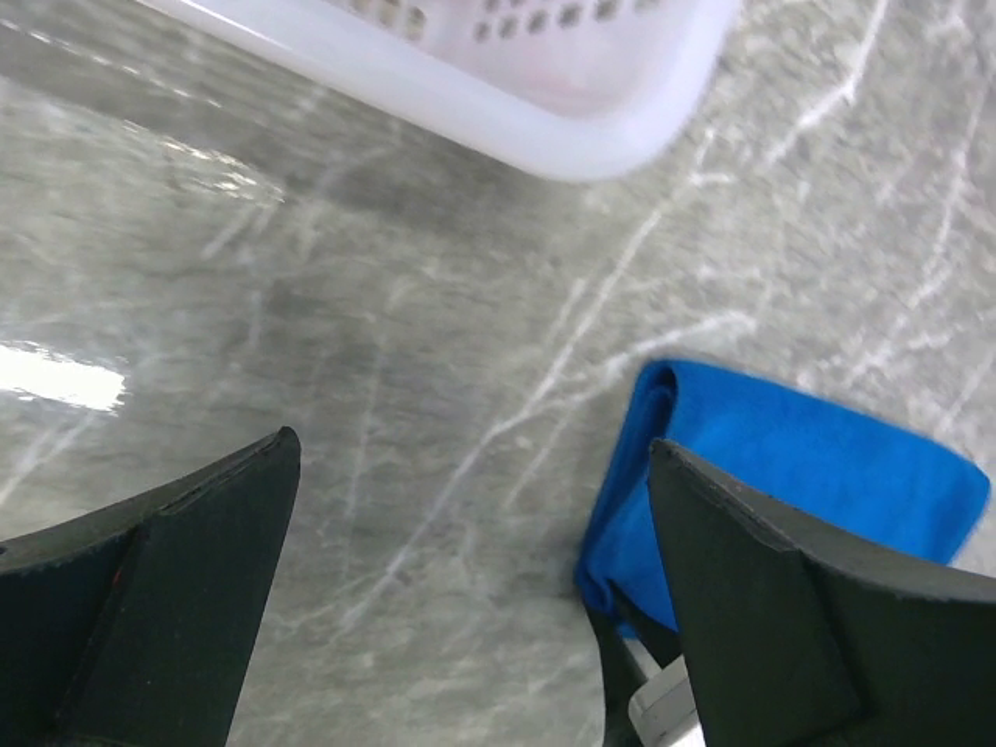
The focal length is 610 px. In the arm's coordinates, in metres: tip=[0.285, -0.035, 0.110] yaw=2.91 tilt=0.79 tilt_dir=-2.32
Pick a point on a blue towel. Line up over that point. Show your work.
Blue towel: pixel (873, 478)
Going straight down, the gripper lands at: (367, 373)
Error right in the picture ≈ 0.307 m
Error up in the picture ≈ -0.090 m
Picture right, in the arm's axes = (cos(yaw), sin(yaw)) = (cos(2.91), sin(2.91)) = (-0.973, 0.230)
Picture up, in the arm's axes = (-sin(yaw), cos(yaw)) = (-0.230, -0.973)
Move = error right × picture right + error up × picture up = 0.307 × (-0.973, 0.230) + (-0.090) × (-0.230, -0.973) = (-0.278, 0.158) m
New position = tip + move = (0.285, -0.035) + (-0.278, 0.158) = (0.007, 0.123) m
Length of the move = √((-0.278)² + 0.158²) = 0.320 m
Lined up already (within 0.02 m)? 0.320 ≥ 0.02, so no
